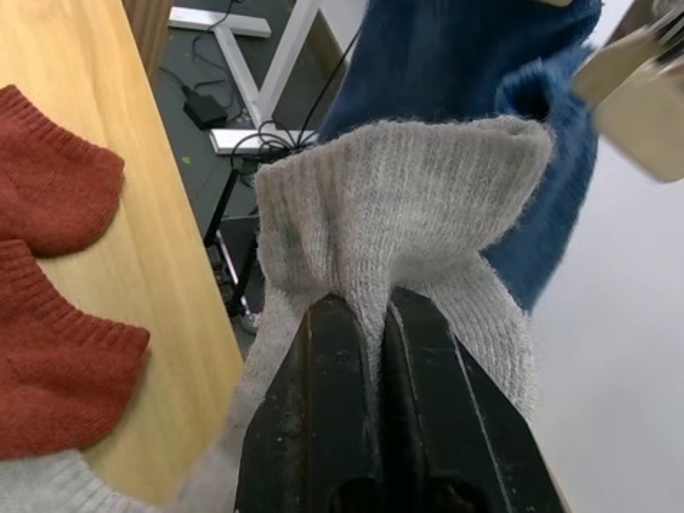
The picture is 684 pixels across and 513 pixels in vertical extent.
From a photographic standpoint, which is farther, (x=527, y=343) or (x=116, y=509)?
(x=116, y=509)

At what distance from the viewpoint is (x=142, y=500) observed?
20.1 centimetres

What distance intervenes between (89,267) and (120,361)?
0.052 meters

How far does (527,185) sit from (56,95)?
28.2cm

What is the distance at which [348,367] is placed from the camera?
0.071m

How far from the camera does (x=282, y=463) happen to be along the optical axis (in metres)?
0.062

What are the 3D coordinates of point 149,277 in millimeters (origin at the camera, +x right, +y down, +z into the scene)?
(-90, 10, 257)

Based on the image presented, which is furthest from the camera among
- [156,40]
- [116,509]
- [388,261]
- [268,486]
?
[156,40]

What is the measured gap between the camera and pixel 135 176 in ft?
0.941

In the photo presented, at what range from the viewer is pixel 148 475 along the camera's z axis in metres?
0.208

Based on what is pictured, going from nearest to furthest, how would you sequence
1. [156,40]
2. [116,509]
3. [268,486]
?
[268,486] → [116,509] → [156,40]

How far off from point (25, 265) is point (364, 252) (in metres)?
0.188

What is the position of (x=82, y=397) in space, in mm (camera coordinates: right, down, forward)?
(-98, 53, 206)

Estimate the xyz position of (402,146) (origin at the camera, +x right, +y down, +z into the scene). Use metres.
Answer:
(0.011, -0.019, 0.097)

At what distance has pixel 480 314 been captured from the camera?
100mm

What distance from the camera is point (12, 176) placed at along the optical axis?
0.249m

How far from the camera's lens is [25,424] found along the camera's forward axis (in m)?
0.190

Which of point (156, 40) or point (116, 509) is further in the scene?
point (156, 40)

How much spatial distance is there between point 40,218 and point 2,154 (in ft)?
0.130

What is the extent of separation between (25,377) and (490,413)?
0.193m

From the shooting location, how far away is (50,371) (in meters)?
0.205

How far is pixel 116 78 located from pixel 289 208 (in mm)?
271

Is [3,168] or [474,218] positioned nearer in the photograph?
[474,218]
